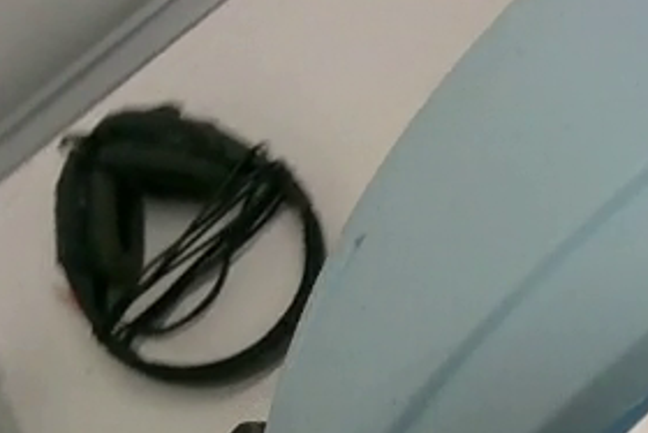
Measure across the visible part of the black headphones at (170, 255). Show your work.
Real span ≈ 15.9 cm
Edge pixels: (125, 363), (223, 130)
Span in pixels = √((223 - 125)² + (363 - 130)²) = 253 px
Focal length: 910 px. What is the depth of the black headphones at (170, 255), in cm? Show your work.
Distance = focal length · real span / span in pixels = 910 · 15.9 / 253 = 57.2 cm
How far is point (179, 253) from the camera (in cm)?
57.4
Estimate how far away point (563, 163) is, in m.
0.070
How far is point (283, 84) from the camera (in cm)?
62.7
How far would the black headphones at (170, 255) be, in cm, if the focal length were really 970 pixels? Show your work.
Distance = focal length · real span / span in pixels = 970 · 15.9 / 253 = 61.0 cm
